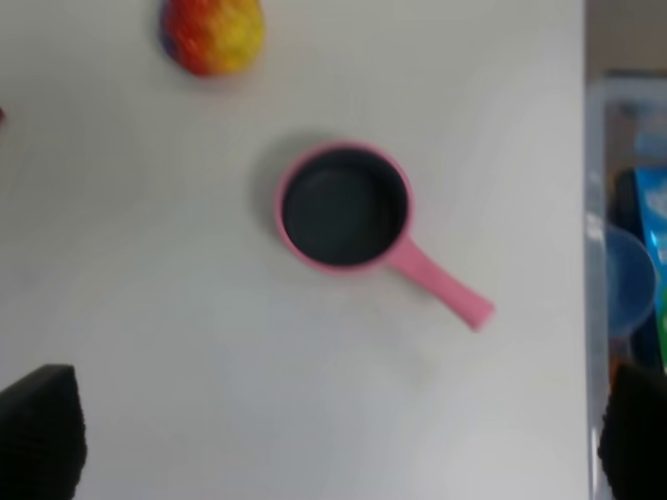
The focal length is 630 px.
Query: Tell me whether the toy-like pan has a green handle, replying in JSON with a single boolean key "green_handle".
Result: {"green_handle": false}
Query: Is the spot at pixel column 280, row 64 less than 300 mm away from where the picture was taken? (Y/N)
Result: N
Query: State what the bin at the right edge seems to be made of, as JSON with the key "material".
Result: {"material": "clear plastic"}
Query: How far is the spot at pixel column 296, row 65 from the bin @ column 596, row 188 in mm? Roughly is fine. Digits only.
Result: 232
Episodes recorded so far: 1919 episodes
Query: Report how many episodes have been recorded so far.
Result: 1919 episodes
Query: what depth is the spot at pixel column 296, row 65 at
Answer in mm. Roughly is fine. Digits only.
Result: 454
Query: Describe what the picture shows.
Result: A small pink pan with a dark interior sits on a white surface, with a red and yellow round object near the top and a clear bin of assorted items along the right edge.
Query: If I'm looking through this camera, how far away is the bin @ column 596, row 188 in mm? Roughly is fine. Digits only.
Result: 457
